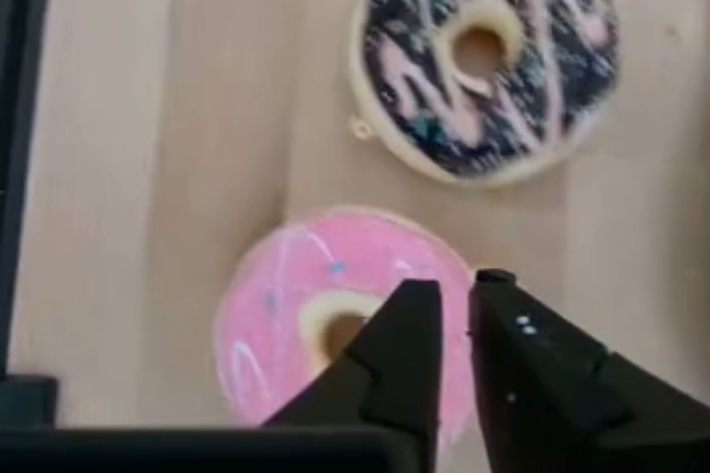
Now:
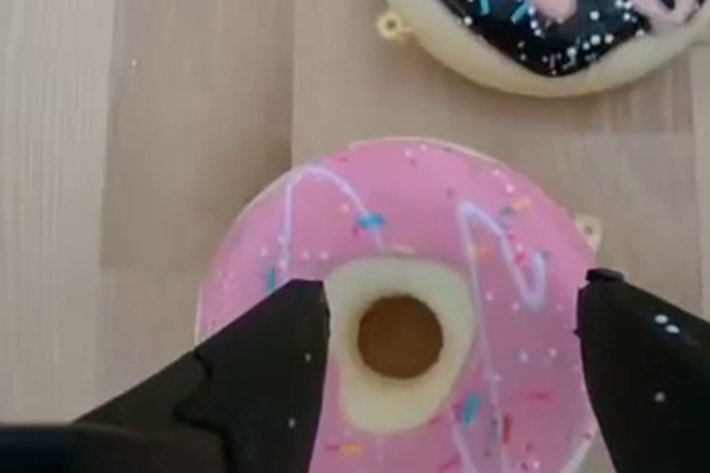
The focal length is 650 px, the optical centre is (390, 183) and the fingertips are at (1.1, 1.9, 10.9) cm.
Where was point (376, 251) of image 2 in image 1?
[338, 287]
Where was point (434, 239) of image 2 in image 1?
[375, 282]
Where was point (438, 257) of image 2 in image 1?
[376, 293]
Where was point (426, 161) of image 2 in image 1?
[375, 230]
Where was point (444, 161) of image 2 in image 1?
[387, 231]
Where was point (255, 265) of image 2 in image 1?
[260, 292]
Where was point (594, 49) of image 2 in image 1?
[491, 165]
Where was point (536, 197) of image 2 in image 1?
[447, 256]
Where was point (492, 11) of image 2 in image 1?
[426, 135]
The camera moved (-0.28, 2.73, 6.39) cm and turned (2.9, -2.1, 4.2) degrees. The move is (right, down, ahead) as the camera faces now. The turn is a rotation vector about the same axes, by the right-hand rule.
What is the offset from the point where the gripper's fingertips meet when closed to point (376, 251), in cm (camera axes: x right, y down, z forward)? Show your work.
Same point in image 1: (338, 287)
Lens distortion: small
Without the rotation = (338, 287) rotated by (-2.9, 2.1, -4.2) degrees = (371, 323)
Shift in y = 323 - 251 = 72 px
Pixels from centre = 323 - 183 = 140 px
Depth = (focal length · move down - pixels from centre · move ahead) / shift = (650 · 2.73 - 140 · 6.39) / 72 = (1774.5 - 894.6) / 72 = 879.9 / 72 = 12.2 cm
Right of the camera = (x - centre x) · depth / focal length = (376 - 390) · 12.2 / 650 = -0.3 cm
Down from the camera = (y - centre y) · depth / focal length = (251 - 183) · 12.2 / 650 = 1.3 cm
From the fingertips = (right, down, depth) - fingertips = (-0.3, 1.3, 12.2) - (1.1, 1.9, 10.9) = (-1.4, -0.6, 1.3) cm
Between the fingers? maybe
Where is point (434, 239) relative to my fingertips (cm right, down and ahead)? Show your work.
Same point in image 1: (375, 282)
Lens distortion: small
Without the rotation = (375, 282) rotated by (-2.9, 2.1, -4.2) degrees = (407, 316)
Shift in y = 316 - 239 = 77 px
Pixels from centre = 316 - 183 = 133 px
Depth = (focal length · move down - pixels from centre · move ahead) / shift = (650 · 2.73 - 133 · 6.39) / 77 = (1774.5 - 849.87) / 77 = 924.63 / 77 = 12.0 cm
Right of the camera = (x - centre x) · depth / focal length = (434 - 390) · 12.0 / 650 = 0.8 cm
Down from the camera = (y - centre y) · depth / focal length = (239 - 183) · 12.0 / 650 = 1.0 cm
From the fingertips = (right, down, depth) - fingertips = (0.8, 1.0, 12.0) - (1.1, 1.9, 10.9) = (-0.3, -0.9, 1.1) cm
Between the fingers? maybe
